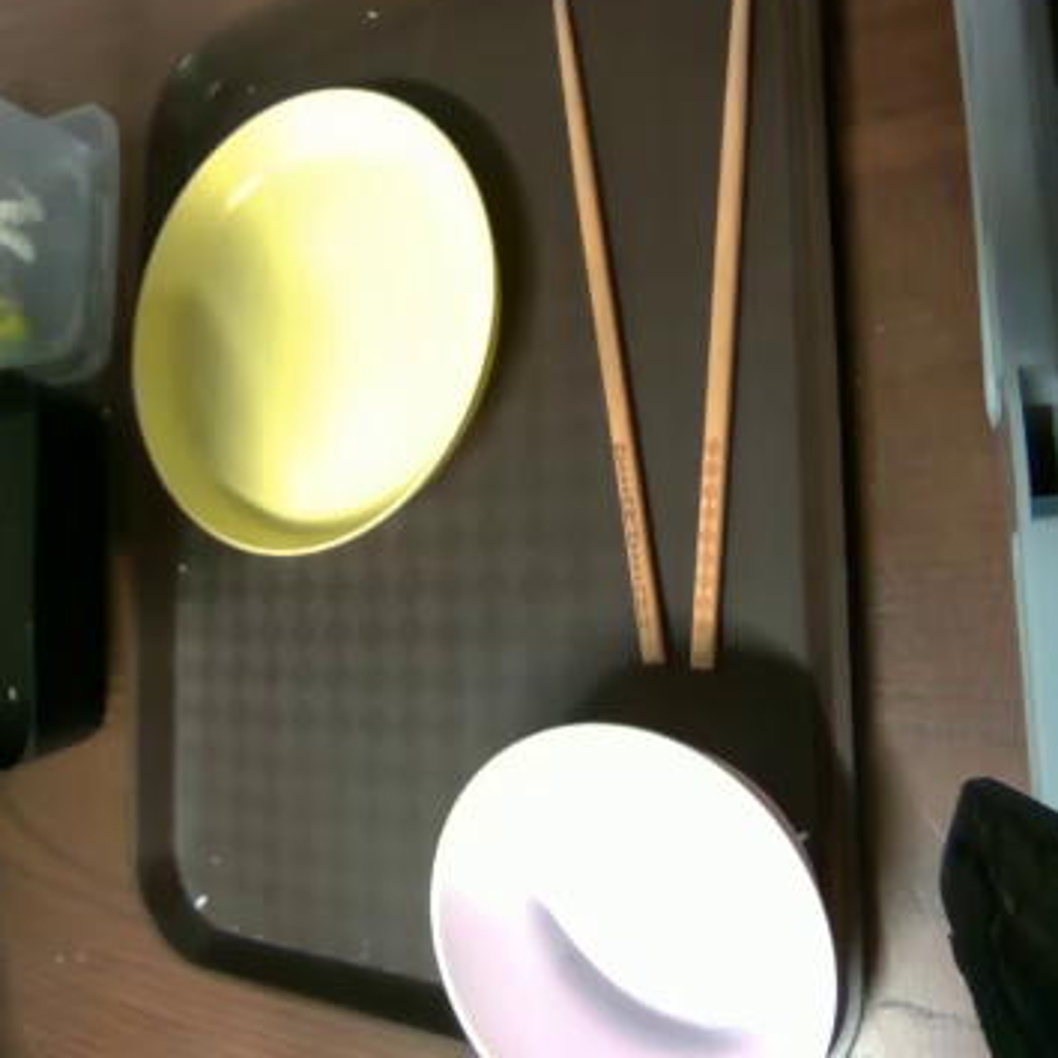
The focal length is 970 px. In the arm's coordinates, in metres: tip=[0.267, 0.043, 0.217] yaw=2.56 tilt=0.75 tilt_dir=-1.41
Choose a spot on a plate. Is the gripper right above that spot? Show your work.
Plate: pixel (318, 300)
Spot straight below the gripper: (851, 699)
Offset right in the image ~ -0.200 m
Offset up in the image ~ 0.152 m
Image right, in the arm's axes = (cos(yaw), sin(yaw)) = (cos(2.56), sin(2.56)) = (-0.836, 0.549)
Image up, in the arm's axes = (-sin(yaw), cos(yaw)) = (-0.549, -0.836)
Move = offset right * image right + offset up * image up = -0.200 * (-0.836, 0.549) + 0.152 * (-0.549, -0.836) = (0.084, -0.237) m
New position = tip + move = (0.267, 0.043) + (0.084, -0.237) = (0.351, -0.194) m
Length of the move = sqrt(0.084**2 + (-0.237)**2) = 0.251 m
Lined up (within 0.02 m)? 0.251 >= 0.02, so no
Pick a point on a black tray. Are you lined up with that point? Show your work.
Black tray: pixel (351, 667)
Spot straight below the gripper: (851, 699)
Offset right in the image ~ -0.185 m
Offset up in the image ~ 0.003 m
Image right, in the arm's axes = (cos(yaw), sin(yaw)) = (cos(2.56), sin(2.56)) = (-0.836, 0.549)
Image up, in the arm's axes = (-sin(yaw), cos(yaw)) = (-0.549, -0.836)
Move = offset right * image right + offset up * image up = -0.185 * (-0.836, 0.549) + 0.003 * (-0.549, -0.836) = (0.153, -0.104) m
New position = tip + move = (0.267, 0.043) + (0.153, -0.104) = (0.420, -0.061) m
Length of the move = sqrt(0.153**2 + (-0.104)**2) = 0.185 m
Lined up (within 0.02 m)? 0.185 >= 0.02, so no
